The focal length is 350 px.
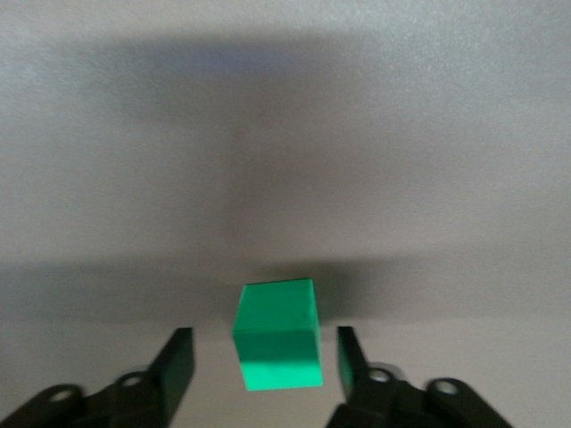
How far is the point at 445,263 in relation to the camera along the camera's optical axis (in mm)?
165

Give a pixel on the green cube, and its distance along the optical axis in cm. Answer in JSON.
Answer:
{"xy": [277, 334], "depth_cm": 14.3}

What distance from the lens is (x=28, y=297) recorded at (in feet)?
0.62

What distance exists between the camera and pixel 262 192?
157 millimetres

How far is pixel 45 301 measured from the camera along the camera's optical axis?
0.622ft

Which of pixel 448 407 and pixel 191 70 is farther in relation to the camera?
pixel 191 70

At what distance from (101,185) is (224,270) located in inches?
2.78

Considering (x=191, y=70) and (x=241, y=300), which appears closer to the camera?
(x=191, y=70)

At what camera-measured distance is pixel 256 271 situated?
0.570 ft

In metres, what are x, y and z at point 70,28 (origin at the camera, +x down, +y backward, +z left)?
(-0.073, -0.134, 0.085)

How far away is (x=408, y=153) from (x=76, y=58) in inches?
5.58

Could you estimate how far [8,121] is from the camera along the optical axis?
0.493 ft

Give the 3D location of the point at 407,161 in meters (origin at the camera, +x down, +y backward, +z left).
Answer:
(-0.023, -0.147, -0.051)

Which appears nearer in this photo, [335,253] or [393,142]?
[393,142]

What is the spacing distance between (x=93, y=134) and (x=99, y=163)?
0.01 meters

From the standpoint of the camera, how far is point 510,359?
18.6 centimetres

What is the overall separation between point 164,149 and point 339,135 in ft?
0.25

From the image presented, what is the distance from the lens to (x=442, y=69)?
132 millimetres
